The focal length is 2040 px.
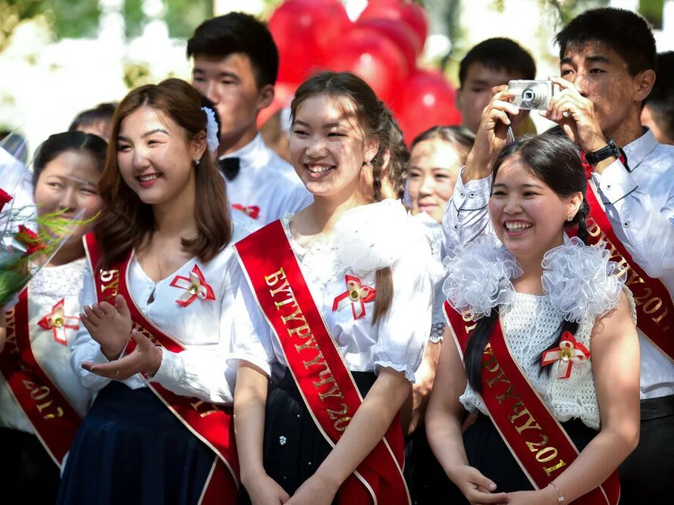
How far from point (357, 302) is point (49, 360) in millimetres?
1733

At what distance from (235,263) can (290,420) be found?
85 cm

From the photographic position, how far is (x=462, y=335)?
21.3 ft

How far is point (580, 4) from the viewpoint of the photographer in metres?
14.8

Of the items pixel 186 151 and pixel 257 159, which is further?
pixel 257 159

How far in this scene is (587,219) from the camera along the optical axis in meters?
6.82

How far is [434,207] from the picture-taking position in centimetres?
913

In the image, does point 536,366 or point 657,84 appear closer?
point 536,366

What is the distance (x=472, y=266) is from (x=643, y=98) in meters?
1.35

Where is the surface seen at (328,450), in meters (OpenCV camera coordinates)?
(-0.03, 0.64, 6.53)

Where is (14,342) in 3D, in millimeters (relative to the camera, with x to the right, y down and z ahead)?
(-1253, 351, 7914)

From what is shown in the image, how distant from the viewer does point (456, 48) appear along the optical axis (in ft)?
66.7

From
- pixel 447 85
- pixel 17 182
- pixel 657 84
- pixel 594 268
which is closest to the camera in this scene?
pixel 594 268

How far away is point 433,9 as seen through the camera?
66.3 feet

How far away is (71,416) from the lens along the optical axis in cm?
784

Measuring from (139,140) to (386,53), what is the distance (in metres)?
6.19

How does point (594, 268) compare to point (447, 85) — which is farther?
point (447, 85)

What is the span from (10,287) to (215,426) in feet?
2.84

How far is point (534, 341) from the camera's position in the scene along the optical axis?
6.23 meters

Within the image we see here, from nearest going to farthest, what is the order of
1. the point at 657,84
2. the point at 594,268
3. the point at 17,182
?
the point at 594,268 → the point at 17,182 → the point at 657,84

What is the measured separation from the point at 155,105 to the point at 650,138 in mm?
1823

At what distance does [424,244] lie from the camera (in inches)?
275

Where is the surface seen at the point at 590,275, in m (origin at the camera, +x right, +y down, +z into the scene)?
(0.76, 0.07, 6.09)
